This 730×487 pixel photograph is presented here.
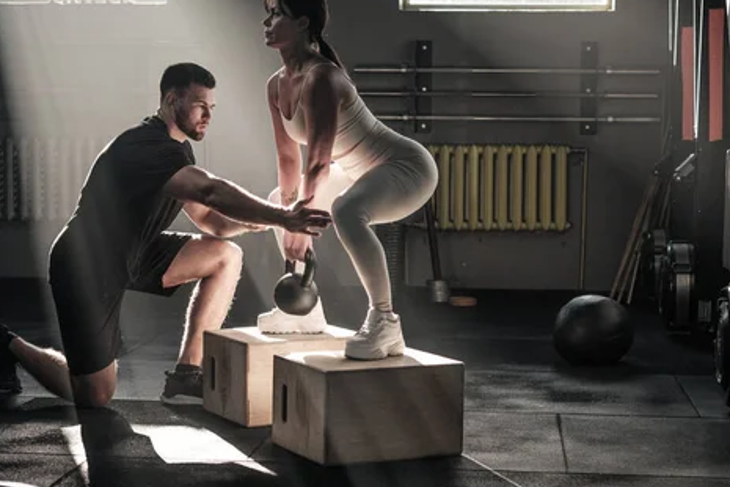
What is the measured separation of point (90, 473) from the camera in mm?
3226

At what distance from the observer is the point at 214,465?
3.34 meters

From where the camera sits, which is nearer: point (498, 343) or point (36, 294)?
point (498, 343)

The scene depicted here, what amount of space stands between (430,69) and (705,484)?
4531 mm

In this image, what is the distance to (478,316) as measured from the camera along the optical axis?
6.56 metres

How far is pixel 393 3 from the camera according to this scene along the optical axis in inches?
298

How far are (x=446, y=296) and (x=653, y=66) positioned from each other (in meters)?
1.87

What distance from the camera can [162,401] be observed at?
4208 millimetres

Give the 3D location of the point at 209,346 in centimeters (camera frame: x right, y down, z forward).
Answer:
(-50, 33, 400)

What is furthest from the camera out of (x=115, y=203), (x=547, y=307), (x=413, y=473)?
(x=547, y=307)

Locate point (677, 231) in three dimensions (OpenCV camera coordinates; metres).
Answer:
(1.64, -0.06, 6.56)

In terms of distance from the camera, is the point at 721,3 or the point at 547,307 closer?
the point at 721,3

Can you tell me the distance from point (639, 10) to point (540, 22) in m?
0.59

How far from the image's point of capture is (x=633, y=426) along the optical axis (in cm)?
389

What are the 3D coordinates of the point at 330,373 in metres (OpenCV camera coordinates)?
(-0.09, 0.34, 3.23)

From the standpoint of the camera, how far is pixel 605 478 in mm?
3226

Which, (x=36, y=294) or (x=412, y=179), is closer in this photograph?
(x=412, y=179)

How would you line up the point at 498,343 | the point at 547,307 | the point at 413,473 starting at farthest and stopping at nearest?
the point at 547,307, the point at 498,343, the point at 413,473

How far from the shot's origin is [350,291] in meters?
7.41

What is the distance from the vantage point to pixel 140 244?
400 centimetres

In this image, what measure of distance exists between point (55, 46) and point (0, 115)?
22.3 inches

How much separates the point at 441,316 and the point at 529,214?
1.20m

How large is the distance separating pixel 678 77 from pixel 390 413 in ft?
13.7
